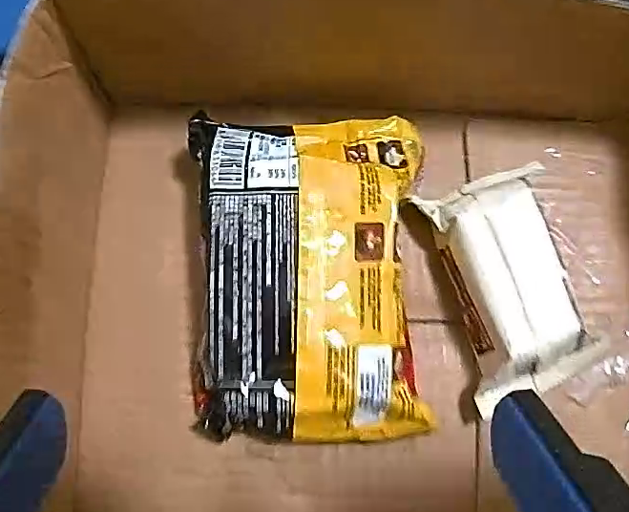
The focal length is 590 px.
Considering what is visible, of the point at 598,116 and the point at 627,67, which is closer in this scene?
the point at 627,67

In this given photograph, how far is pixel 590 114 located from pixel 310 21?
0.184 metres

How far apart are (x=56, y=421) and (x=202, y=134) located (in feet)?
0.629

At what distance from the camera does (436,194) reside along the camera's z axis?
0.312 metres

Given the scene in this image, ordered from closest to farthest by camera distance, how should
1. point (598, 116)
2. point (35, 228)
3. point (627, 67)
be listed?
1. point (35, 228)
2. point (627, 67)
3. point (598, 116)

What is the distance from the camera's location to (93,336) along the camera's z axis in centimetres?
28.5

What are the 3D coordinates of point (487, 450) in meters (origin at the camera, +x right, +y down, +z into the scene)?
(0.090, 0.100, 0.283)

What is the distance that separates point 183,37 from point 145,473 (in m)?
0.212

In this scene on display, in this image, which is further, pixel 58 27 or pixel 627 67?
pixel 627 67

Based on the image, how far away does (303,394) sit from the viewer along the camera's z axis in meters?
0.254

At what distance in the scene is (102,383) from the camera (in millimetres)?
280

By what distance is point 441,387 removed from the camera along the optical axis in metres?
0.291

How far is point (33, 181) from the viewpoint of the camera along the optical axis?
0.745 ft

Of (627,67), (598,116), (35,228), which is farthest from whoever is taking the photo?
(598,116)

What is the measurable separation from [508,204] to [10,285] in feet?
0.752

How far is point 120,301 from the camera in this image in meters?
0.290

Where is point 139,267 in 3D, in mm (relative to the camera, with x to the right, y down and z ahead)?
(-90, 7, 294)

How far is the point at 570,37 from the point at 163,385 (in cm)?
26.2

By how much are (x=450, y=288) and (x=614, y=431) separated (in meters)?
0.127

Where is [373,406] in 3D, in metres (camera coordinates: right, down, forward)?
(0.027, 0.068, 0.257)

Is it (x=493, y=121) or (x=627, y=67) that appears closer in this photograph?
(x=627, y=67)

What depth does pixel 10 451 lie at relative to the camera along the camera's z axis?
0.085m

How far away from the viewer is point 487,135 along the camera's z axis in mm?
320
